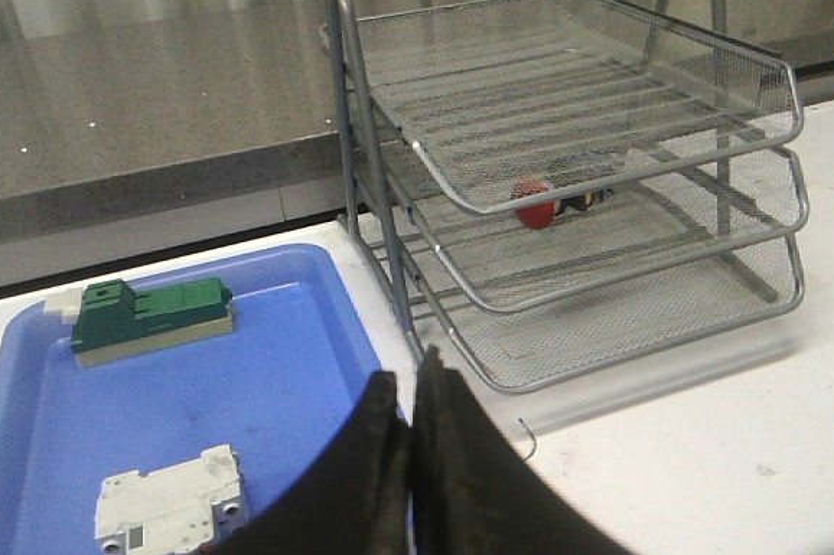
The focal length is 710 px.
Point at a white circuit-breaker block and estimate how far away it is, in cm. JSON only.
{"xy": [165, 515], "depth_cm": 38.2}
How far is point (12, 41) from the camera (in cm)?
110.0
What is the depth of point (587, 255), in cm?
61.2
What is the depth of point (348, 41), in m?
0.468
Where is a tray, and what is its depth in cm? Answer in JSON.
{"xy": [508, 88], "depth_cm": 57.2}
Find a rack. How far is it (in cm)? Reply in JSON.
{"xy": [582, 157], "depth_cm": 45.0}
